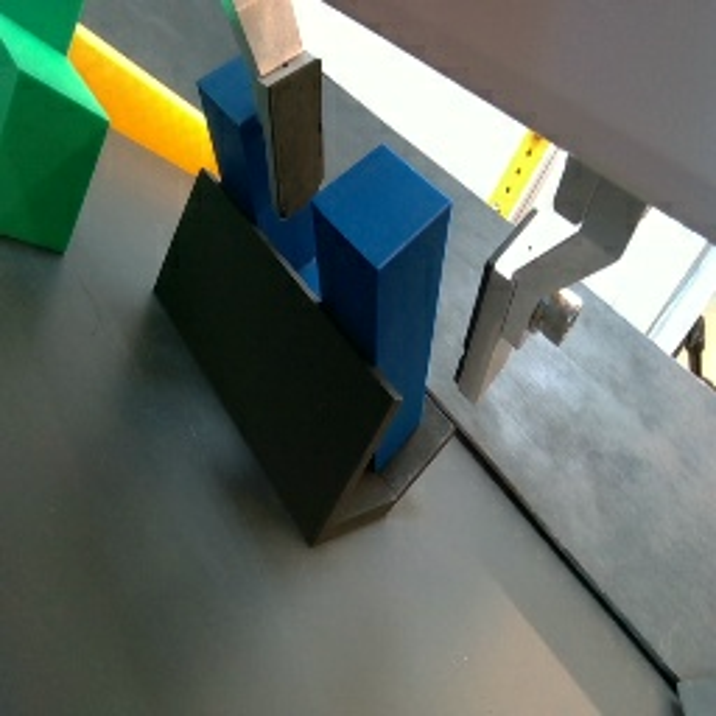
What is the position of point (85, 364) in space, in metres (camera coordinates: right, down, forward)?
(-0.084, 0.001, 0.138)

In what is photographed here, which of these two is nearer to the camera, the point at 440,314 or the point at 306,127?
the point at 306,127

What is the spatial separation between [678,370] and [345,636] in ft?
1.312

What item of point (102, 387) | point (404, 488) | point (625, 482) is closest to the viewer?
point (102, 387)

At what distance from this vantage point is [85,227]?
7.87 inches

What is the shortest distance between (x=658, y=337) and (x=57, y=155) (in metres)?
0.514

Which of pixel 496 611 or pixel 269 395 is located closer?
pixel 269 395

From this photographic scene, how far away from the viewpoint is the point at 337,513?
5.83 inches

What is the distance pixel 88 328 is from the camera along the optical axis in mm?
151

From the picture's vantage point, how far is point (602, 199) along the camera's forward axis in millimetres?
84

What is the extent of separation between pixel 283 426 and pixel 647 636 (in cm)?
28.4

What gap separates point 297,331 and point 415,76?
589 millimetres

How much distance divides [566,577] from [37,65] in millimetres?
350

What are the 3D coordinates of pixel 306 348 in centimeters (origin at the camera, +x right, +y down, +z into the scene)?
(-1.5, -0.3, 15.2)

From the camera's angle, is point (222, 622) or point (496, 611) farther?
point (496, 611)

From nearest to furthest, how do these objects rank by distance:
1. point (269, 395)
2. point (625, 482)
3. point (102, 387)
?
point (102, 387)
point (269, 395)
point (625, 482)

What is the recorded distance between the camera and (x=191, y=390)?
166 millimetres

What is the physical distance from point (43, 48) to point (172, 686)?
7.27 inches

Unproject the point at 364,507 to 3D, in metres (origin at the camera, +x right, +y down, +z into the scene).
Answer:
(0.006, 0.044, 0.174)

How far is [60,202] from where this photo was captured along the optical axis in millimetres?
163

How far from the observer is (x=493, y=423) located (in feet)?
1.183

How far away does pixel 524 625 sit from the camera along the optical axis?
8.17 inches

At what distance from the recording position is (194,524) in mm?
122
